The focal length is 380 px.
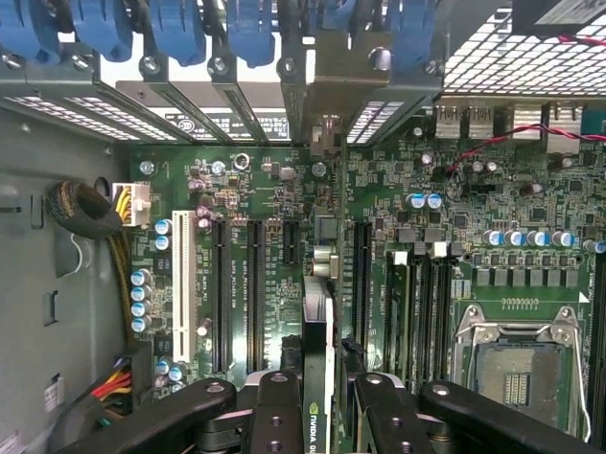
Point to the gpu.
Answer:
[319,318]

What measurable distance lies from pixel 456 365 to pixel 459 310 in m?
0.033

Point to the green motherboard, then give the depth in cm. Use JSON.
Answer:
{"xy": [245, 189], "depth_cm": 21.9}

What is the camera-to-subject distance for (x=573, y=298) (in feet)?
0.725

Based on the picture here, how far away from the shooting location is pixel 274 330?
0.729 feet

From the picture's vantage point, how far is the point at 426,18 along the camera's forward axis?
0.094 m

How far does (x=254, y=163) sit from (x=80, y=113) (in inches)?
3.72

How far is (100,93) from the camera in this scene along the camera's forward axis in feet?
0.396

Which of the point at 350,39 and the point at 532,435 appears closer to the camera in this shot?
the point at 532,435

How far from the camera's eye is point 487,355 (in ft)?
0.726

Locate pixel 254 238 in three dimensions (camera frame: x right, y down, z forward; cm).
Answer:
(-2.8, 0.7, 21.8)

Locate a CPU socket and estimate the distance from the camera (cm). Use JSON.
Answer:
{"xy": [518, 365], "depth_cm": 22.2}

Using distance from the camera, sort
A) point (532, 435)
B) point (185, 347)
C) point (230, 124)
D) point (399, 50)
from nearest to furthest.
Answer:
point (532, 435) → point (399, 50) → point (230, 124) → point (185, 347)

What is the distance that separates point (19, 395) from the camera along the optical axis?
0.480 ft

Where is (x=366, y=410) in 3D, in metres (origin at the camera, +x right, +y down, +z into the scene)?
(0.015, 0.043, 0.088)

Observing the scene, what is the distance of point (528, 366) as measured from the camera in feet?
0.727

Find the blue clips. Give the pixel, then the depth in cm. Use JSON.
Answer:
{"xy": [177, 27], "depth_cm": 9.6}

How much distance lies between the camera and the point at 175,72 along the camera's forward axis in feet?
0.365

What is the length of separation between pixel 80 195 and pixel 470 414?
172 millimetres

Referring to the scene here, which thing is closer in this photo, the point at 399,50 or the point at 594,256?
the point at 399,50
